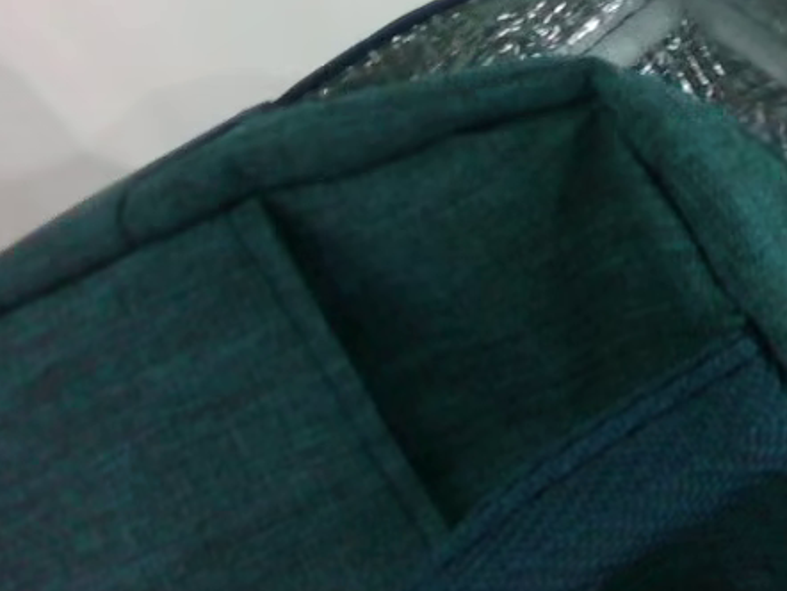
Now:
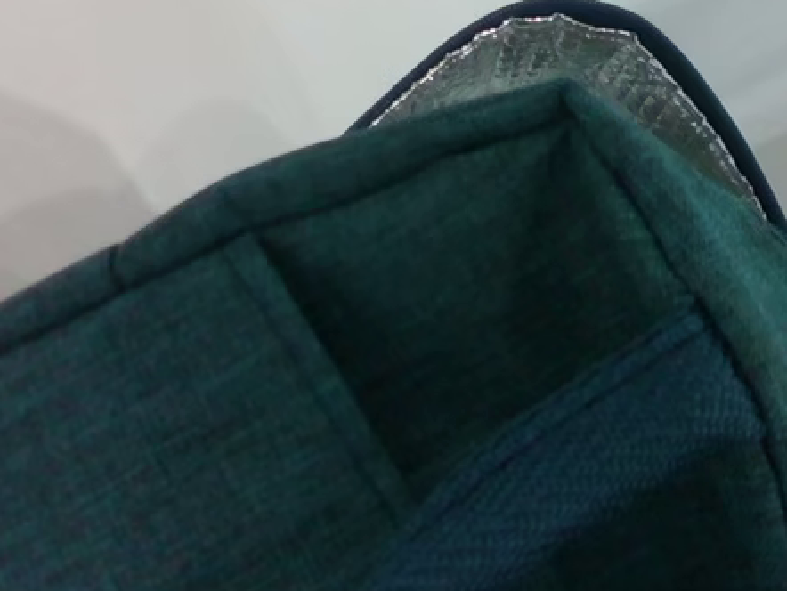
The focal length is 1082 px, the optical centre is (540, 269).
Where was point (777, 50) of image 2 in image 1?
out of view
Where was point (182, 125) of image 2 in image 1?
[279, 63]
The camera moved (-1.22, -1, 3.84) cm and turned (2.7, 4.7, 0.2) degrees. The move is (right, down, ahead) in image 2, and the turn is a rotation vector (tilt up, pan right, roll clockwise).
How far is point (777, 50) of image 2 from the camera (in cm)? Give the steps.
Match in image 1: out of view, so can't triangulate
Estimated depth ≈ 110.8 cm
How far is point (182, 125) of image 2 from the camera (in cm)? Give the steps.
Match in image 1: (279, 63)
Lens distortion: small
Without the rotation = (279, 63) rotated by (-2.7, -4.7, -0.2) degrees = (185, 112)
Shift in y = 112 - 125 = -13 px
Pixels from centre = 112 - 269 = -157 px
Depth = (focal length · move down - pixels from centre · move ahead) / shift = (1082 · (-1) - (-157) · 3.84) / (-13) = (-1082 - (-602.88)) / (-13) = -479.12 / (-13) = 36.9 cm
